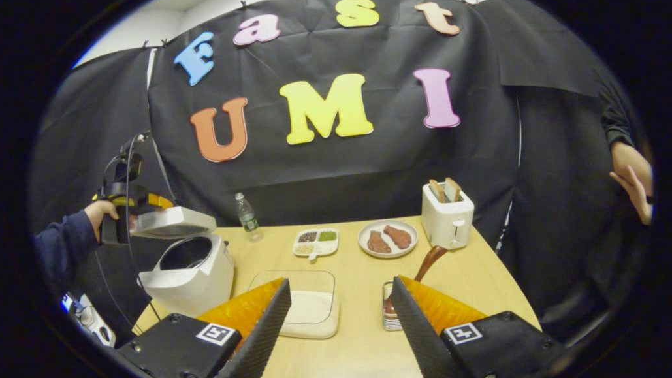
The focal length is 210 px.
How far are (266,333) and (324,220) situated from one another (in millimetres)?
871

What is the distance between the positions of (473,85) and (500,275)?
2.937 feet

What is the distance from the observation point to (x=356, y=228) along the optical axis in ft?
2.629

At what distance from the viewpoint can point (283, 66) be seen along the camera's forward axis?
747mm

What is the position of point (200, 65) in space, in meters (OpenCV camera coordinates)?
(-0.642, -0.676, 0.661)

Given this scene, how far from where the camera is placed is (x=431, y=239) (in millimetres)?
610

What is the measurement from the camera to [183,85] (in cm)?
66.9

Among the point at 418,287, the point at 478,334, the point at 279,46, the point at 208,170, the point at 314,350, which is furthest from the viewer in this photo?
the point at 208,170

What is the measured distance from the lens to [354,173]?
0.880 meters

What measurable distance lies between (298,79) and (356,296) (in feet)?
3.020

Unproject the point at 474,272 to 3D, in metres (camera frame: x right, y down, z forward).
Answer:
(0.388, 0.261, 0.451)

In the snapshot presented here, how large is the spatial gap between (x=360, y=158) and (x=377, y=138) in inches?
4.61

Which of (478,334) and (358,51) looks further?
(358,51)

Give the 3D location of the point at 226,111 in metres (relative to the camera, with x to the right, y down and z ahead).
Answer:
(-0.479, -0.393, 0.779)

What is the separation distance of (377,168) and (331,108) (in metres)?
0.346

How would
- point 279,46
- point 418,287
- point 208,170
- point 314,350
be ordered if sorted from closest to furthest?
point 418,287
point 314,350
point 279,46
point 208,170

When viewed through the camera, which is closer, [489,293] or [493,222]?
[489,293]

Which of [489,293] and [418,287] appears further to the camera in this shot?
[489,293]

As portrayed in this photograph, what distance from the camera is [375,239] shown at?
2.296ft

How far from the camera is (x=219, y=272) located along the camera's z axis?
0.469m

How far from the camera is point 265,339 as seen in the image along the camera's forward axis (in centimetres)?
7.8

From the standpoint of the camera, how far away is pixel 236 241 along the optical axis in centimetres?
80.2

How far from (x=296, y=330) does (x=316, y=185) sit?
0.655 meters
